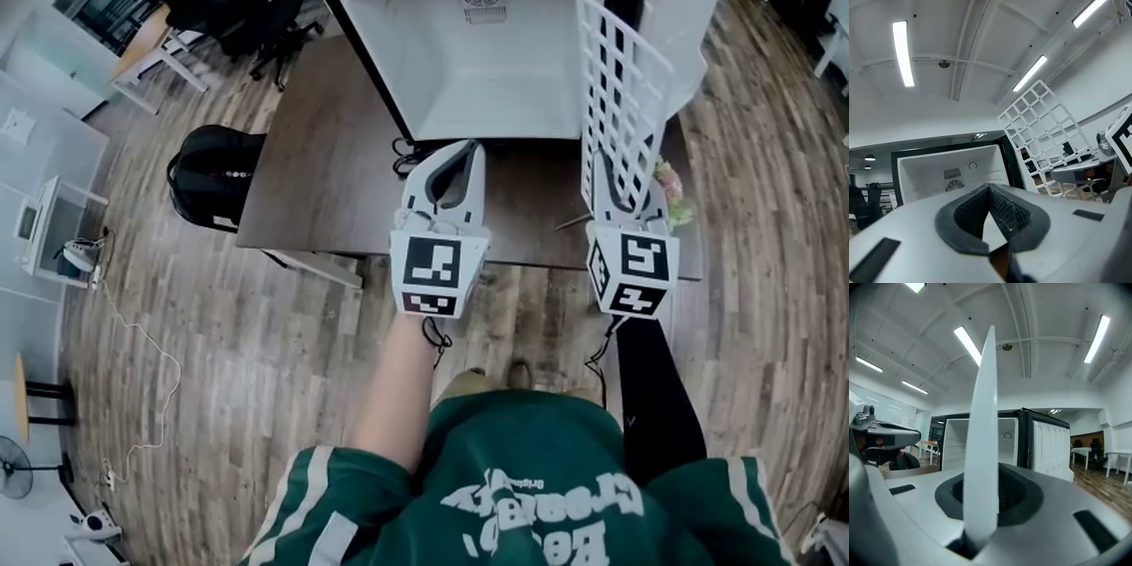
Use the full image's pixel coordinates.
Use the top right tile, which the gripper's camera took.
Query: Guess how far the fridge at (950, 173) is from the lens.
A) 0.5 meters
B) 0.2 meters
C) 1.0 meters
Result: A
Query: Guess how far point (982, 125) is from the lens.
A) 1.6 meters
B) 3.2 meters
Result: B
Query: Guess how far point (921, 120) is from the lens.
A) 3.8 meters
B) 1.4 meters
C) 2.3 meters
Result: C
Query: Guess how far point (977, 145) is from the lens.
A) 0.8 meters
B) 0.4 meters
Result: B
